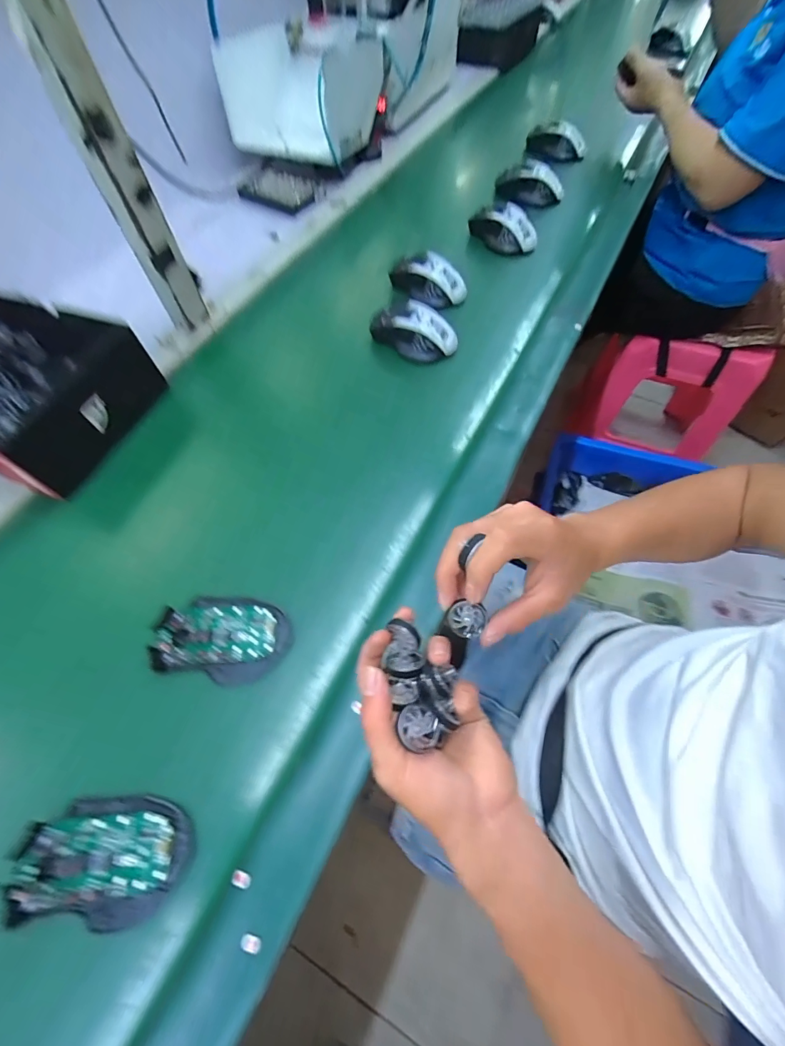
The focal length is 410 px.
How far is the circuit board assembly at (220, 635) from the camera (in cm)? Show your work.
Edge pixels: (151, 639), (292, 643)
Real span ≈ 12.4 cm
Apparent span = √((292 - 151)² + (643 - 639)²) = 141 px
Distance = focal length · real span / apparent span = 410 · 12.4 / 141 = 36.1 cm
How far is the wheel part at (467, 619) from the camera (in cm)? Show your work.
Edge pixels: (442, 619), (487, 619)
Real span ≈ 3.0 cm
Apparent span = 487 - 442 = 45 px
Distance = focal length · real span / apparent span = 410 · 3.0 / 45 = 27.3 cm
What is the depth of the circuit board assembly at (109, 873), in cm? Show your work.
Edge pixels: (11, 860), (191, 860)
Real span ≈ 12.7 cm
Apparent span = 191 - 11 = 180 px
Distance = focal length · real span / apparent span = 410 · 12.7 / 180 = 28.9 cm
